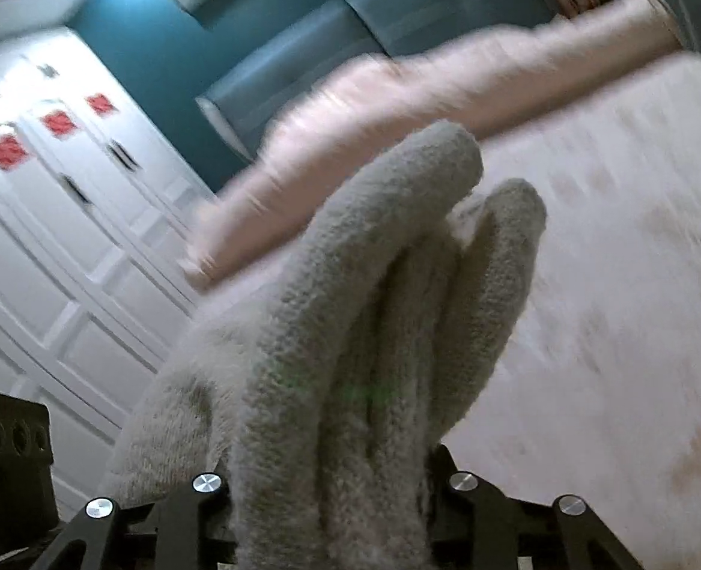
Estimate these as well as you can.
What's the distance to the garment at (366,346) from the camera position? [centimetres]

10 cm.

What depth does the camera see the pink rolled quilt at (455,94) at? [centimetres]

74 cm.

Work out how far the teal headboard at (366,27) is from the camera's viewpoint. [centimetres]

143 cm.

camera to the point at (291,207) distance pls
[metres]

0.96 m.

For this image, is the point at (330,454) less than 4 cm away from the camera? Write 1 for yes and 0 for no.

0

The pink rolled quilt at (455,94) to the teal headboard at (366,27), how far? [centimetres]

105 cm.

